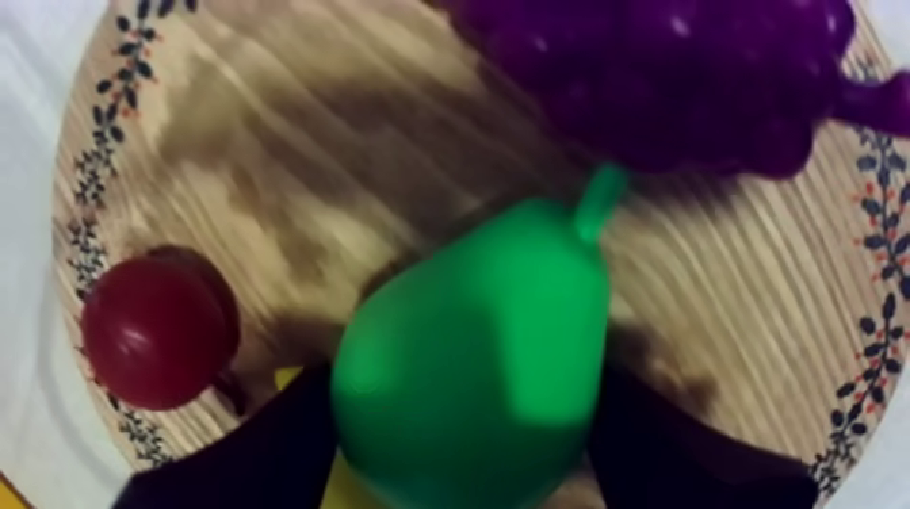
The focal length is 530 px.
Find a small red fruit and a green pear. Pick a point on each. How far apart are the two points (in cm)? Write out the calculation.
Small red fruit: at (157, 332), depth: about 13.3 cm
Green pear: at (475, 360), depth: about 10.8 cm
Gap in the image plane: about 9.0 cm
Depth gap = 13.3 - 10.8 = 2.5 cm
Total distance = sqrt(gap in the image plane^2 + depth gap^2) = sqrt(9.0^2 + 2.5^2) = 9.3 cm
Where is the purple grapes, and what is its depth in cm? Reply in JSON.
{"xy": [664, 76], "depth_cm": 9.8}
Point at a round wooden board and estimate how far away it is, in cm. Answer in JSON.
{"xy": [759, 312], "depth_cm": 14.8}
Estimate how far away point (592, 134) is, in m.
0.118
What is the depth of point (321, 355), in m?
0.173
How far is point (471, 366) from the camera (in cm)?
10.8
